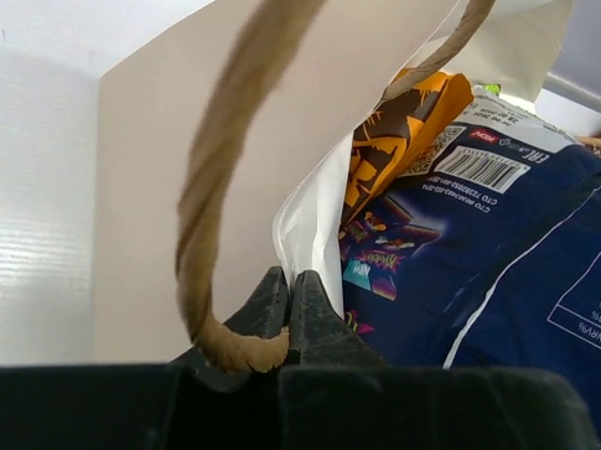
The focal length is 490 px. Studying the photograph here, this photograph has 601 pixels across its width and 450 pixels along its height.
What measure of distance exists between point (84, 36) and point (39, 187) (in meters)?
0.120

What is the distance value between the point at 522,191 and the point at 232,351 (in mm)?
154

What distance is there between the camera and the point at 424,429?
30 mm

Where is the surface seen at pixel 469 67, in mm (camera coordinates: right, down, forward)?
(83, -78, 236)

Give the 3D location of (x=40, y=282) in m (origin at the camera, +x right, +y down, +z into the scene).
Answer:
(-0.176, 0.039, 0.330)

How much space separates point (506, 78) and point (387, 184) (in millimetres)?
87

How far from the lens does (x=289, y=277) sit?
5.31 inches

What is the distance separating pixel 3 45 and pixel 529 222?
13.92 inches

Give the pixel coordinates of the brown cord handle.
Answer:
[221,153]

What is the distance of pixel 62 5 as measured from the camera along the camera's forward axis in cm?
35.8

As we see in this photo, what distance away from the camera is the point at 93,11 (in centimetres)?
36.8

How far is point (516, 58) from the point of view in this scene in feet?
0.746

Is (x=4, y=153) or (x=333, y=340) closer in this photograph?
(x=333, y=340)

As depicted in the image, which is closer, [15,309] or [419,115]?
[419,115]

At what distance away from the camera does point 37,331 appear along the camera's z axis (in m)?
0.327

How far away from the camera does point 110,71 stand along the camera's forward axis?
36.6cm

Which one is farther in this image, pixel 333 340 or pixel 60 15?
pixel 60 15

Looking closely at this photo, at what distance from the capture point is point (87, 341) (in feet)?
1.116

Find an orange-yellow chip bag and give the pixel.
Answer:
(404,122)
